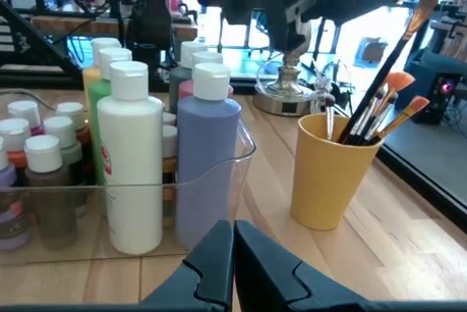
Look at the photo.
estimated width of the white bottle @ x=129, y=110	5 cm
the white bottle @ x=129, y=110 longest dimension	16 cm
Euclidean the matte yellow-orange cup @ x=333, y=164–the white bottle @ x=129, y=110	19 cm
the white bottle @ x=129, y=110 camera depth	23 cm
